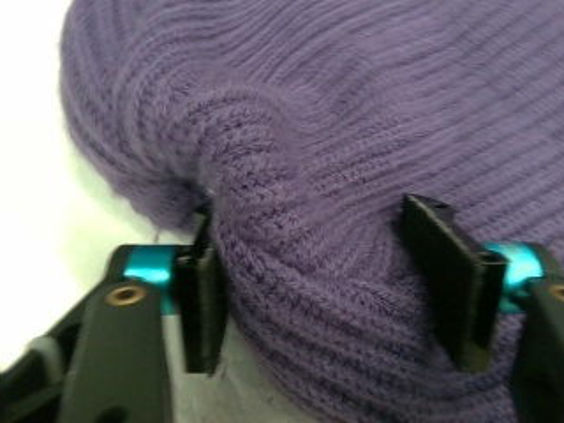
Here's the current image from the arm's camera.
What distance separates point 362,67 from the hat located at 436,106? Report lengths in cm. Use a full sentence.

In the real scene, point 362,67 and the hat located at 436,106 are separated by 2.2cm, point to point.

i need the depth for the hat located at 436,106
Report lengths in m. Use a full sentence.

The range from the camera to the hat located at 436,106 is 0.100m.

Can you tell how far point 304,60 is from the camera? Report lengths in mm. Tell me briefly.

Point 304,60 is at a depth of 109mm.

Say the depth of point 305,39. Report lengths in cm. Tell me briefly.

Point 305,39 sits 11.0cm from the camera.

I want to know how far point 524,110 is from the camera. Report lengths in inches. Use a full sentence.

Seen from the camera, point 524,110 lies at a depth of 4.0in.

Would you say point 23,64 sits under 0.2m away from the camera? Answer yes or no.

Yes

